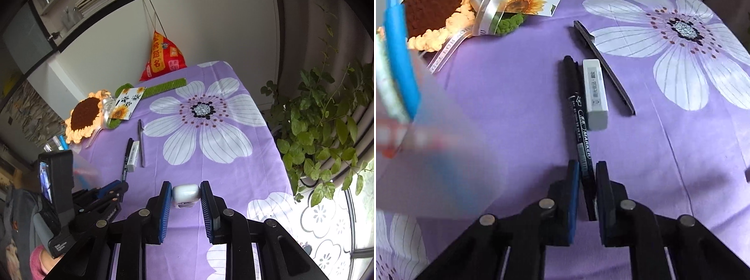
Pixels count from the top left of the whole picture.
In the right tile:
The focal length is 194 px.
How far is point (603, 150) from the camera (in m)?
0.139
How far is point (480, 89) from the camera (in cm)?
16.0
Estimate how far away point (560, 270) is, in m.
0.097
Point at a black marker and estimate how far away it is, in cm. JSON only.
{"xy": [578, 114], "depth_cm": 14.3}
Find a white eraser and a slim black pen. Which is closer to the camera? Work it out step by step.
White eraser: at (595, 95), depth: about 14.9 cm
Slim black pen: at (604, 67), depth: about 17.1 cm
Comparison: 14.9 < 17.1
Closer: white eraser
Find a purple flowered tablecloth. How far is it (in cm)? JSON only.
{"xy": [683, 152], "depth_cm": 14.0}
